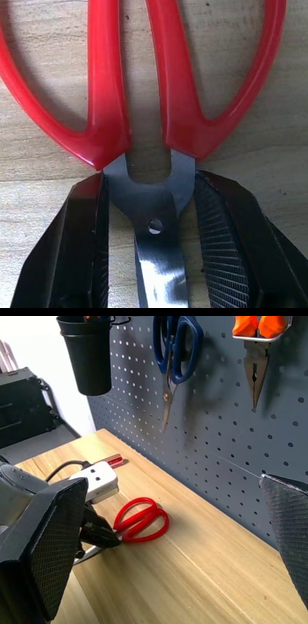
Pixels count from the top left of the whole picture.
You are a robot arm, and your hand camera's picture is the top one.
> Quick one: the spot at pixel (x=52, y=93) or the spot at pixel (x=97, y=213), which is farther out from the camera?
The spot at pixel (x=52, y=93)
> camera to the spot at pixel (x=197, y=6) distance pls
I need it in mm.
110 mm
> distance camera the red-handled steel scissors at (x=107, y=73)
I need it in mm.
103 mm
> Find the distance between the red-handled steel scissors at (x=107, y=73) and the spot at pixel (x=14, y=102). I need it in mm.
30 mm
